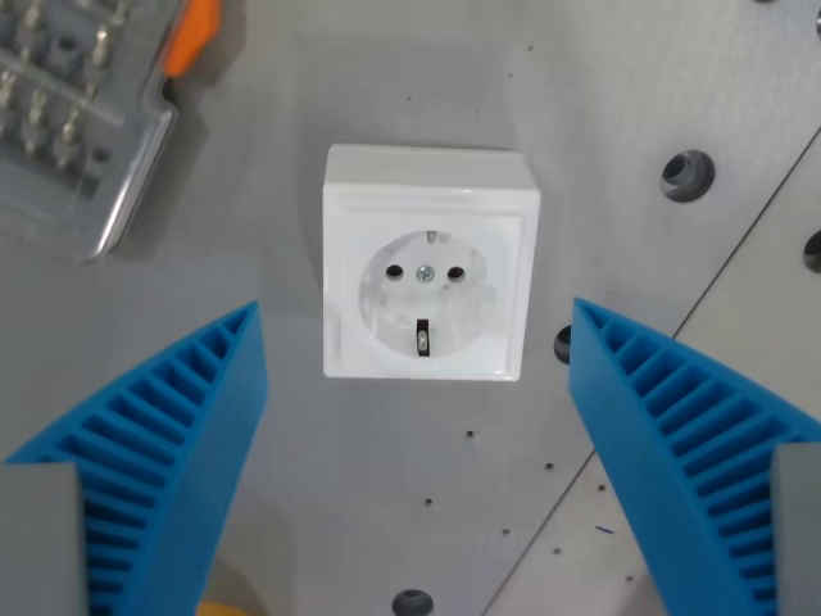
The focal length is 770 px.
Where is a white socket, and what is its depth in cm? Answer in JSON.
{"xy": [429, 236], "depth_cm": 22.5}
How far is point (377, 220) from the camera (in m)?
0.217
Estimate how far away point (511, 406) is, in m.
0.302
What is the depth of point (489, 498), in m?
0.320
